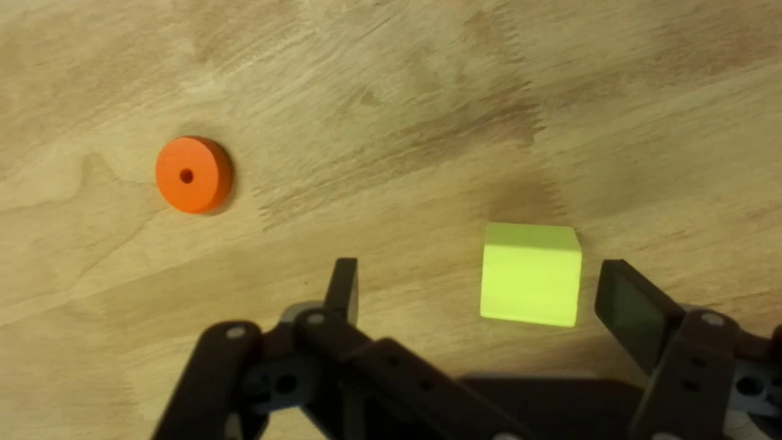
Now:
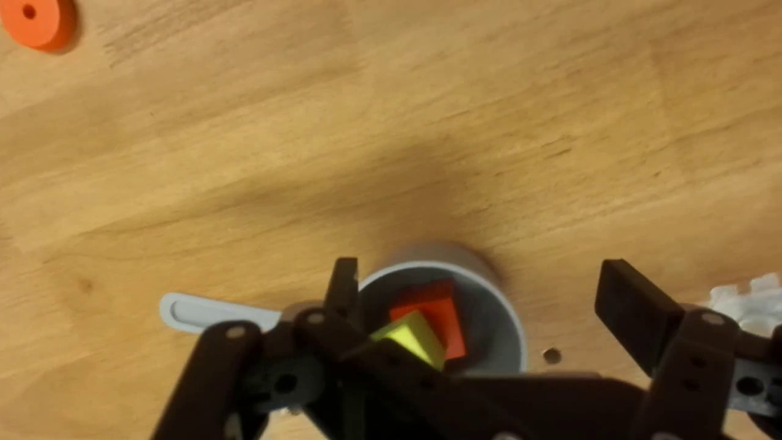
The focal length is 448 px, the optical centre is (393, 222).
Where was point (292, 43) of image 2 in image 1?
[481, 213]
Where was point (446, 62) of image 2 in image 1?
[684, 242]
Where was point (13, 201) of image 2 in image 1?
[143, 365]
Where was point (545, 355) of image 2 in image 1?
out of view
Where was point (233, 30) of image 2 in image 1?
[409, 197]
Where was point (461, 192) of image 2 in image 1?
hidden
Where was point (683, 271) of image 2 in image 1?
out of view
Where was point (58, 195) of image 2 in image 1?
hidden
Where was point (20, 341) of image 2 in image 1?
out of view
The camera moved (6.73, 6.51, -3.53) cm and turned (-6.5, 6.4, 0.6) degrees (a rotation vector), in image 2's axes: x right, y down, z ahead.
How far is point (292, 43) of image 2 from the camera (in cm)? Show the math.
In image 1: (481, 213)
Lens distortion: small
Corrected for the turn = (481, 213) rotated by (6.5, -6.4, -0.6) degrees = (430, 162)
Parallax in x = 430 − 292 = 138 px
Pixels from centre = 430 − 393 = 37 px
Depth = (focal length × move right − pixels from centre × move ahead) / parallax = (448 × 6.73 − 37 × (-3.53)) / 138 = (3015.04 − (-130.61)) / 138 = 3145.65 / 138 = 22.8 cm
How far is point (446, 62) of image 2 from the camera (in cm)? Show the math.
In image 1: (684, 242)
Lens distortion: small
Corrected for the turn = (684, 242) rotated by (6.5, -6.4, -0.6) degrees = (618, 189)
Parallax in x = 618 − 446 = 172 px
Pixels from centre = 618 − 393 = 225 px
Depth = (focal length × move right − pixels from centre × move ahead) / parallax = (448 × 6.73 − 225 × (-3.53)) / 172 = (3015.04 − (-794.25)) / 172 = 3809.29 / 172 = 22.1 cm
